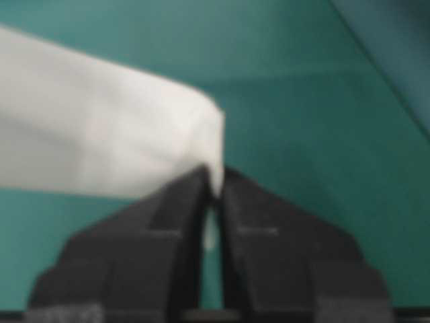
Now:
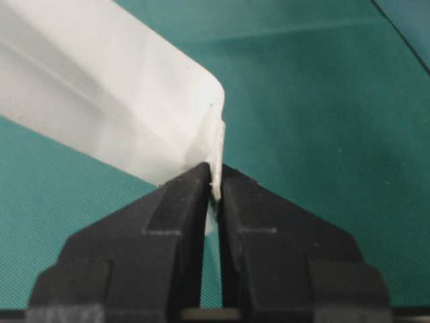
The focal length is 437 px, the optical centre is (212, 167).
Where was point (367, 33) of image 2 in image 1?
[356, 78]
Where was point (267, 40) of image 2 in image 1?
[261, 82]
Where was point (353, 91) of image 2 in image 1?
[342, 134]
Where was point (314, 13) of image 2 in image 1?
[306, 58]
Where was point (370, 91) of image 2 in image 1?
[358, 134]
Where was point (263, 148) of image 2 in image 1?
hidden
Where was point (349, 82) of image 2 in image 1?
[338, 124]
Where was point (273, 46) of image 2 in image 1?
[268, 88]
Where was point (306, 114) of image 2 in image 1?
[298, 154]
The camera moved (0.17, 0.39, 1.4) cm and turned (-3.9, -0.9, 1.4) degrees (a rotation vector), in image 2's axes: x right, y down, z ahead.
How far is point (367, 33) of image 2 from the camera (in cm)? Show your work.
In image 1: (356, 78)
Lens distortion: small
With the camera's turn undone = (356, 78) rotated by (3.9, 0.9, -1.4) degrees = (364, 42)
Parallax in y = 42 - 33 = 9 px, too small to triangulate
Estimated depth: about 36.3 cm
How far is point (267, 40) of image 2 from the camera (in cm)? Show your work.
In image 1: (261, 82)
Lens distortion: small
With the camera's turn undone = (261, 82) rotated by (3.9, 0.9, -1.4) degrees = (266, 49)
Parallax in y = 49 - 40 = 9 px, too small to triangulate
Estimated depth: about 34.8 cm
